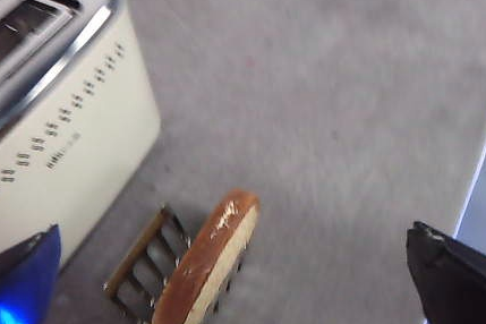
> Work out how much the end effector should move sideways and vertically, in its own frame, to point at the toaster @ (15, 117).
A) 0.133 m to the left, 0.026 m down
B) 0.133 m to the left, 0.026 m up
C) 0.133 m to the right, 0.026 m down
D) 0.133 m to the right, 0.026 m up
A
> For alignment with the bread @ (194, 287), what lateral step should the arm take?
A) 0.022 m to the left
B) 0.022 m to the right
A
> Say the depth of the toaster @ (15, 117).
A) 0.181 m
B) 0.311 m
B
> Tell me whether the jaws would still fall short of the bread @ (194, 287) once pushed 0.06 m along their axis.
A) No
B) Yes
B
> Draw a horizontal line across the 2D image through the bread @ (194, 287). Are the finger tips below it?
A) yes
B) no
B
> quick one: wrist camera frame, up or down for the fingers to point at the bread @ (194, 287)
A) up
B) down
B
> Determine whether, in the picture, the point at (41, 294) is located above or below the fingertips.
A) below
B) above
A
